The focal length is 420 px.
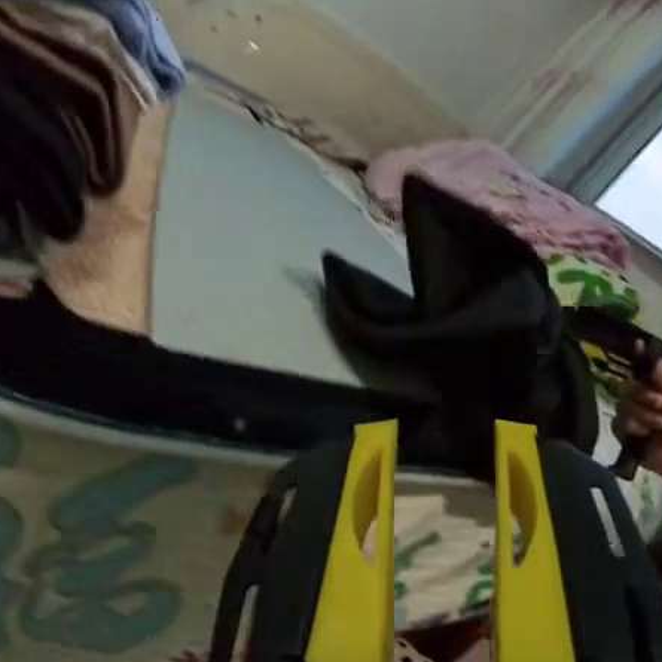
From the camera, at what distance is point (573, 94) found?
245.8 cm

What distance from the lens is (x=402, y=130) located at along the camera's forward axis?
3.292 m

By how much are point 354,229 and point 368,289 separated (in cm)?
53.1

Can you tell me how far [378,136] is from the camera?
3289 millimetres

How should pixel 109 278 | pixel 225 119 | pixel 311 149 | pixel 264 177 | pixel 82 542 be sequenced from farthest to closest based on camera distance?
pixel 311 149 > pixel 225 119 > pixel 264 177 > pixel 109 278 > pixel 82 542

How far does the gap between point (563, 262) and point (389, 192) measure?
0.870 metres

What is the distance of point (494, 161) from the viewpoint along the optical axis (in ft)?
7.098

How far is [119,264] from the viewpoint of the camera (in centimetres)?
38.2

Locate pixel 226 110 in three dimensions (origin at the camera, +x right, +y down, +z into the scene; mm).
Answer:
(-543, -1058, 1922)

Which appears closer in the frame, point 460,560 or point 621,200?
point 460,560

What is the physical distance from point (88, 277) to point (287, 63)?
3132 millimetres

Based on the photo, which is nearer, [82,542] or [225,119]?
[82,542]

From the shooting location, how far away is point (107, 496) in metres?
0.265

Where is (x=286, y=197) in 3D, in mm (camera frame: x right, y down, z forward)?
(-114, -316, 994)

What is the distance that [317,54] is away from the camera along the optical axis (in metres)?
2.832

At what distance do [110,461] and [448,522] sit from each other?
36.2 cm

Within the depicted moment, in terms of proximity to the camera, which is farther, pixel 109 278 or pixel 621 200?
pixel 621 200

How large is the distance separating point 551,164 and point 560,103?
0.514 metres

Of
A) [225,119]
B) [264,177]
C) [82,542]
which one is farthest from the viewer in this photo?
[225,119]

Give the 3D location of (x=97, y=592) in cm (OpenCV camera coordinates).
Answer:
(-20.3, 19.1, 27.3)

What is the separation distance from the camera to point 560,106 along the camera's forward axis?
252.4 centimetres

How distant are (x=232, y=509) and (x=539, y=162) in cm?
298.4

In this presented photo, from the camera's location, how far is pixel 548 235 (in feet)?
5.394
